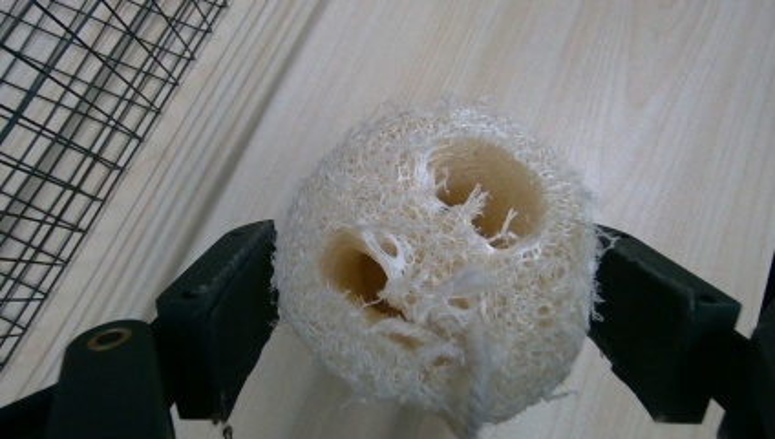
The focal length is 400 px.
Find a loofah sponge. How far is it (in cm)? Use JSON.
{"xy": [437, 255], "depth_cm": 7.2}
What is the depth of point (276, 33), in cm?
16.8
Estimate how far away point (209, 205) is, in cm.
15.3
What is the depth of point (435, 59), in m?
0.168
